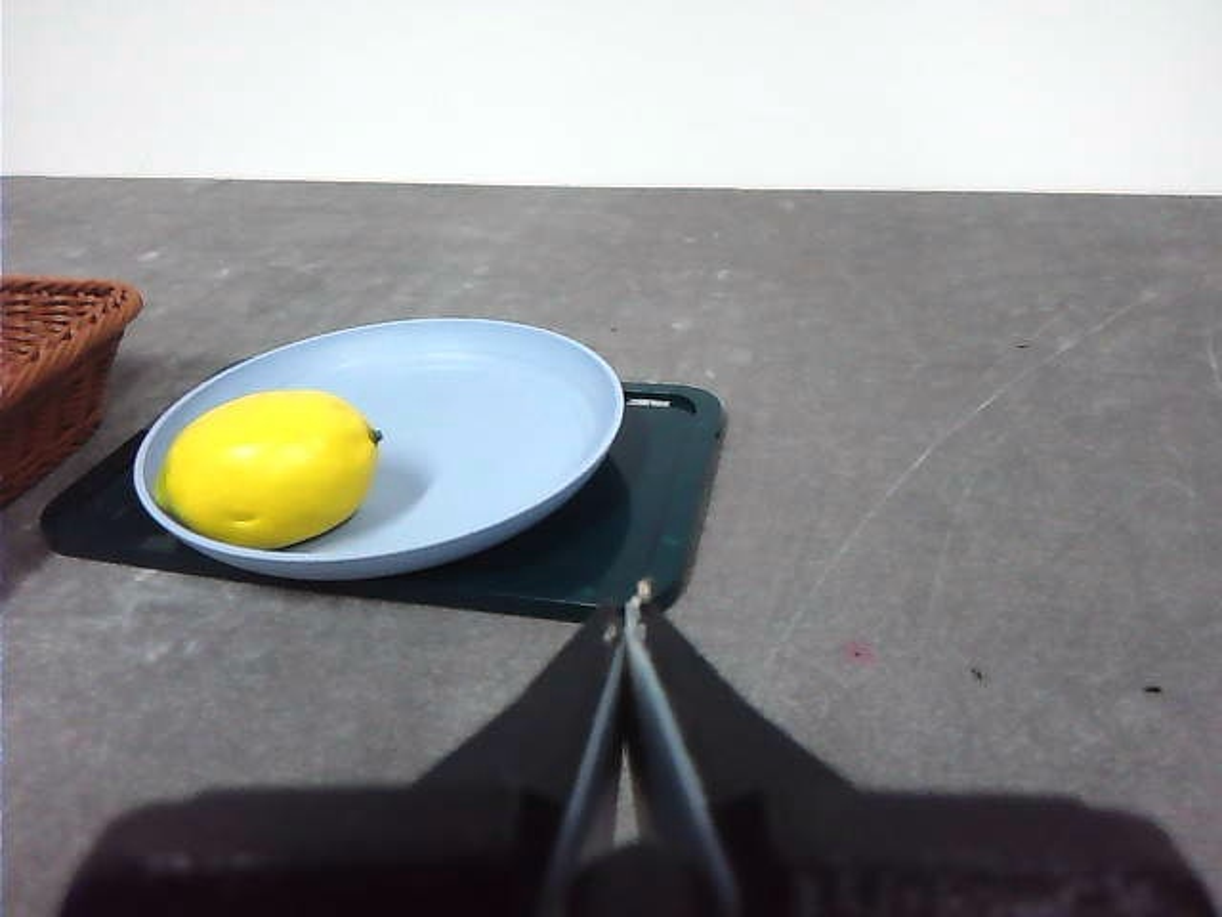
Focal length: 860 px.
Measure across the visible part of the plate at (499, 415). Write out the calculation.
Actual size ≈ 18.8 cm
Edges: (139, 498), (623, 401)
Size in pixels = √((623 − 139)² + (498 − 401)²) = 494 px
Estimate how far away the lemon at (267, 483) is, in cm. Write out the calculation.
Actual size ≈ 5.7 cm
Edges: (267, 392), (267, 547)
Size in pixels = 547 − 392 = 155 px
Depth = focal length × actual size ÷ size in pixels = 860 × 5.7 ÷ 155 = 31.6 cm
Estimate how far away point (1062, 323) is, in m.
0.486
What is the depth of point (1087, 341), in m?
0.468
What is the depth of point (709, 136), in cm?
71.3
